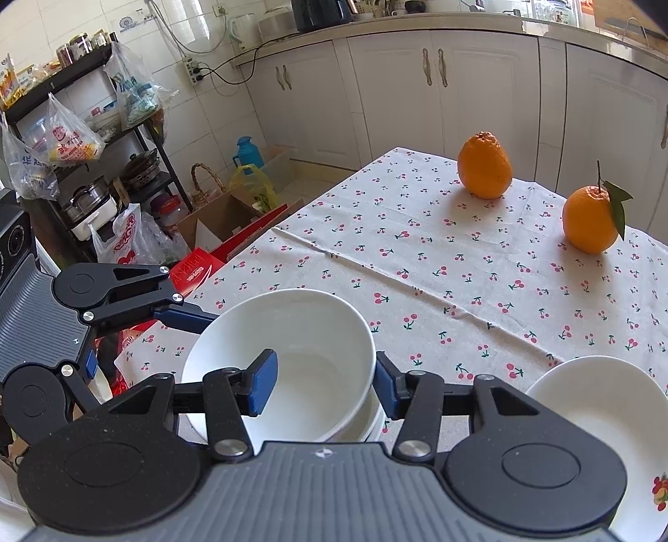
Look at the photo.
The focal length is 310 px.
How far back from the spot at 150,285 is the spot at 244,97 along the optical axis? Answer in millimetres.
Around 1413 millimetres.
How far back from the spot at 389,99 is the spot at 311,146 along the optical axis? Answer in millimetres.
Around 553 millimetres.
How far back from the spot at 460,519 is the spot at 289,275 along the optical axis? Answer in millimetres.
Around 335 millimetres.
How far does the spot at 548,199 lie from the point of view of this shot? Answer in millimetres.
Around 363 millimetres.
If I drew a straight line from the spot at 289,275 to the spot at 460,519, how long would it be? Answer in millimetres.
Around 345 millimetres.
Work out how far the spot at 244,97 is from the spot at 311,146. Answer in millimetres.
Around 560 millimetres.
